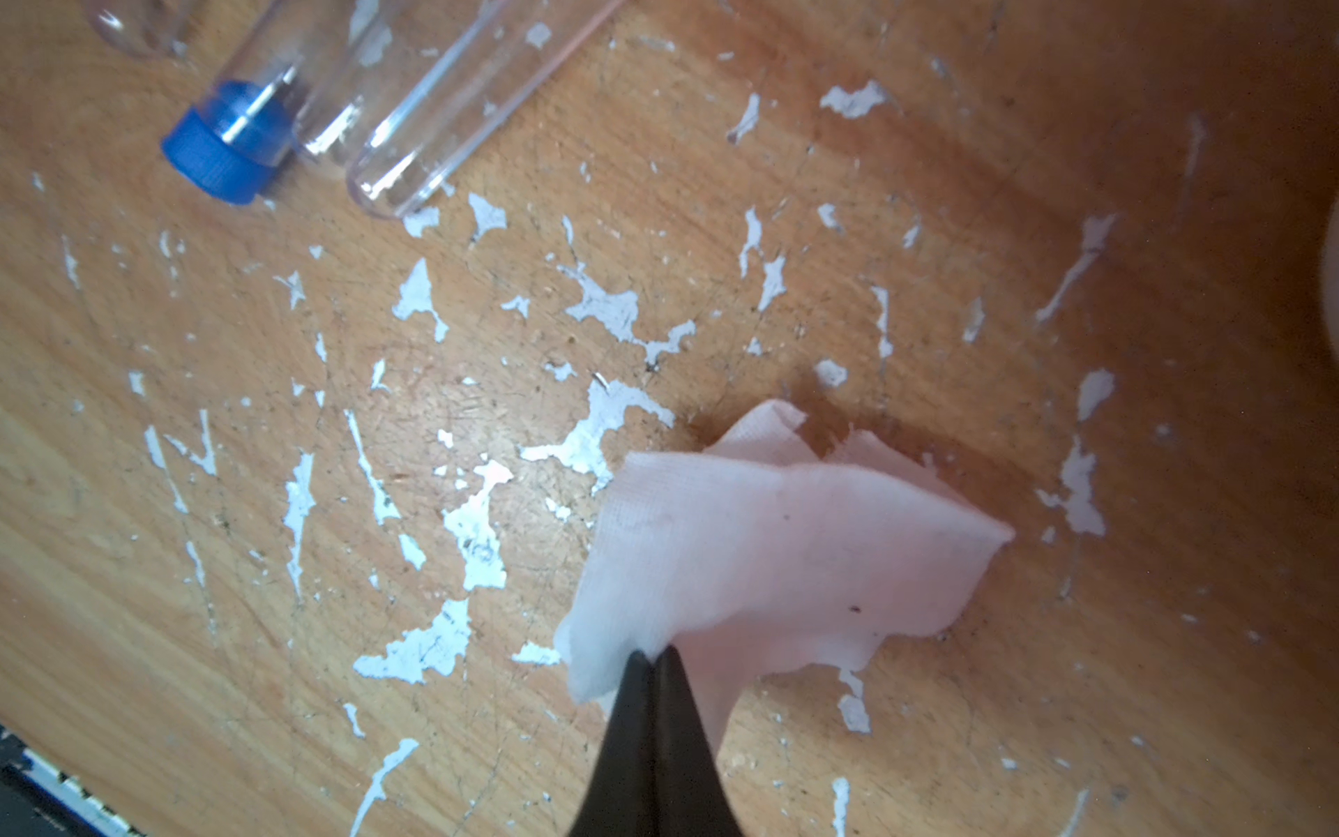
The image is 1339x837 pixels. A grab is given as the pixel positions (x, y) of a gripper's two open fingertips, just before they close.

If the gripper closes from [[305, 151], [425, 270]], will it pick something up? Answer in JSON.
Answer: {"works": false, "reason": "misses"}

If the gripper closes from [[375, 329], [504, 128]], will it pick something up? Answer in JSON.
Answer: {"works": false, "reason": "misses"}

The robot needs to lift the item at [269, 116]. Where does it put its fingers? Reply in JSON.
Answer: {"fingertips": [[204, 83], [322, 204]]}

